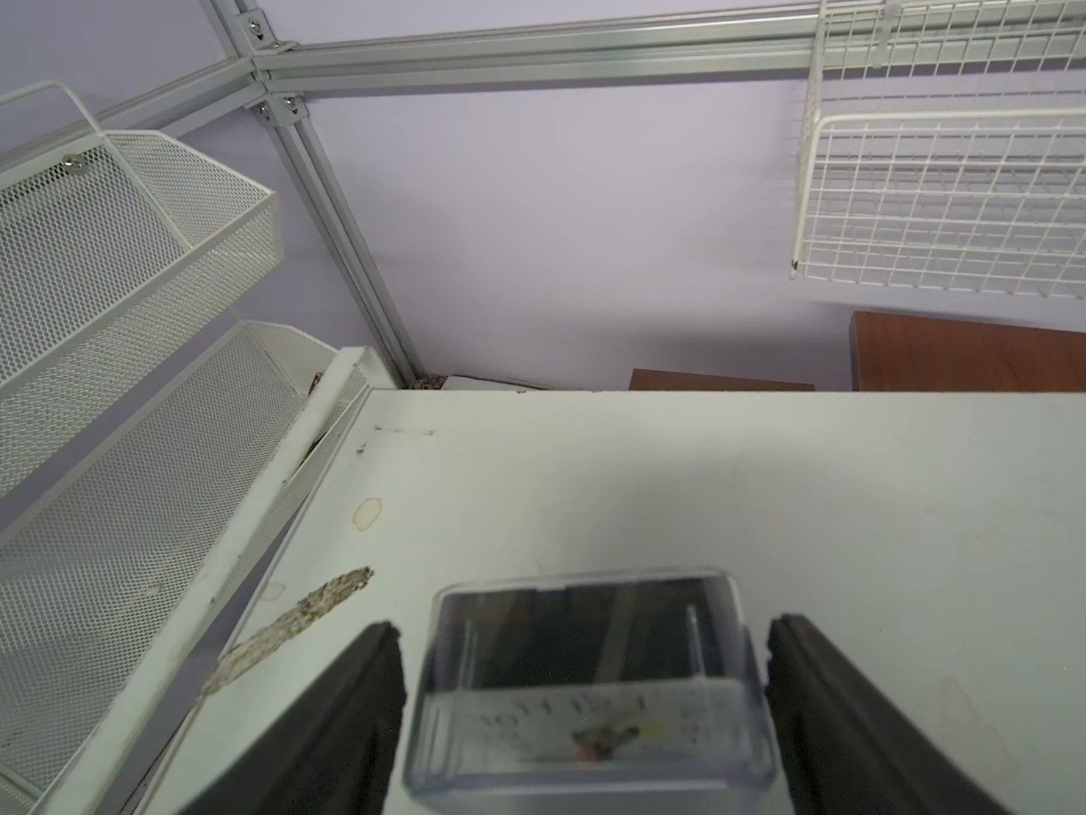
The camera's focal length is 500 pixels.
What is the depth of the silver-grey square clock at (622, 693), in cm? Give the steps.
True size ~ 5.8 cm
Edge pixels: (417, 693), (765, 693)
Size in pixels = 765 - 417 = 348 px
Distance = focal length * true size / size in pixels = 500 * 5.8 / 348 = 8.3 cm
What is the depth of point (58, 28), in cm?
34.5
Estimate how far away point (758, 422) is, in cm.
18.0
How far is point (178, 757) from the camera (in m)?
0.131
